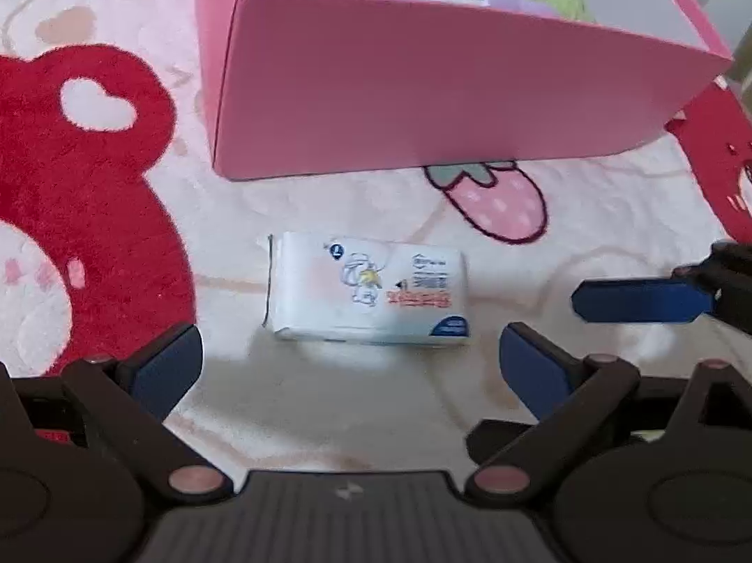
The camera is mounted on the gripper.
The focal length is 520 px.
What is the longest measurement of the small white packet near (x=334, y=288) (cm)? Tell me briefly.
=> About 8.2 centimetres, I think.
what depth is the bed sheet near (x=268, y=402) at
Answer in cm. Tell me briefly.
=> Looks like 18.9 centimetres.
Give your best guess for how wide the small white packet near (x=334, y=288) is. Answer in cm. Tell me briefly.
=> 4.2 centimetres, roughly.
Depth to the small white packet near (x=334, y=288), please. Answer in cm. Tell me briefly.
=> Estimated at 20.2 centimetres.
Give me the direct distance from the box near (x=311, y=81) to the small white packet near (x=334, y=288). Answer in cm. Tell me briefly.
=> Just about 8.0 centimetres.
